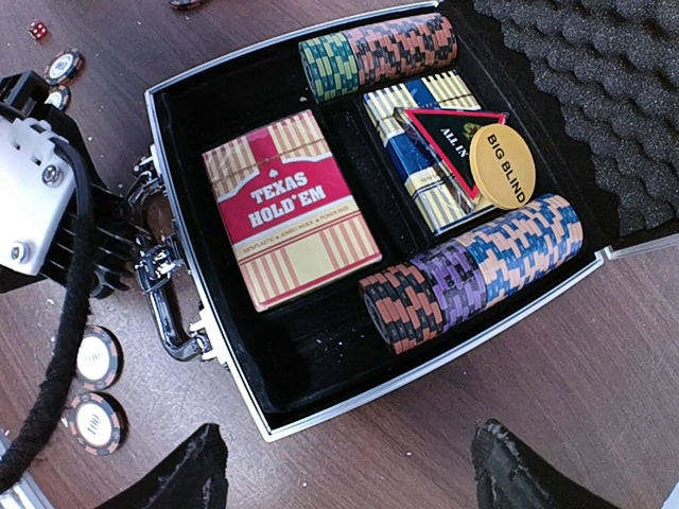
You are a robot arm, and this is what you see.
the red card box at <292, 207> lateral position vs fingertips:
2.8cm left
depth of the red card box at <292, 207>:
17.5cm
